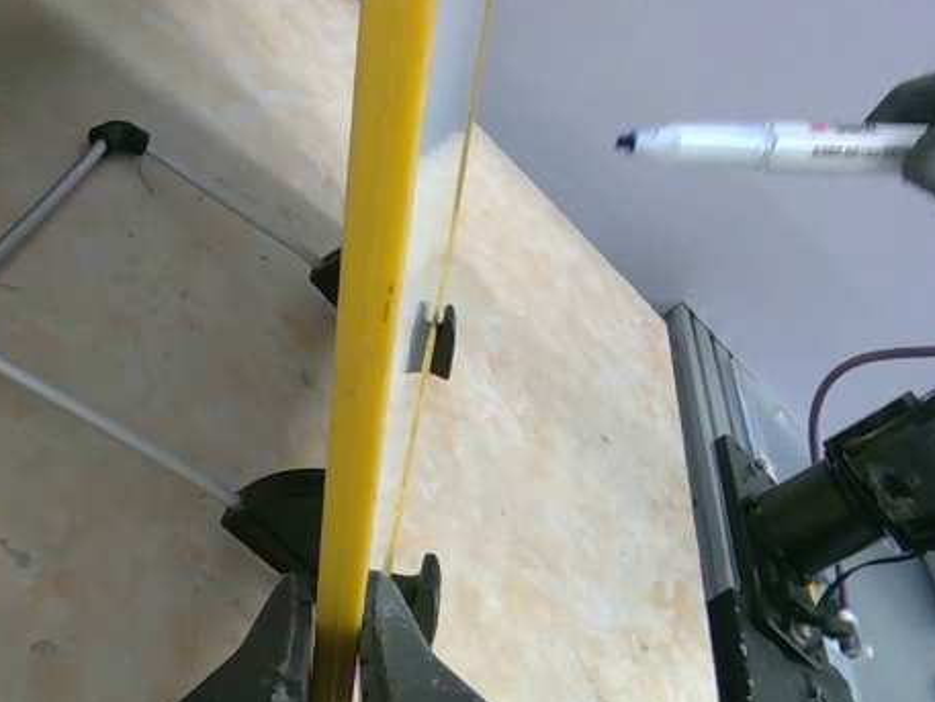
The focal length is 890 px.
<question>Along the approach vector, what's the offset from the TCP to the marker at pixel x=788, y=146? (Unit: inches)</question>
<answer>3.7 in</answer>
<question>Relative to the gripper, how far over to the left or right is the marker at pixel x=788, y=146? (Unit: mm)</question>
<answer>right: 96 mm</answer>
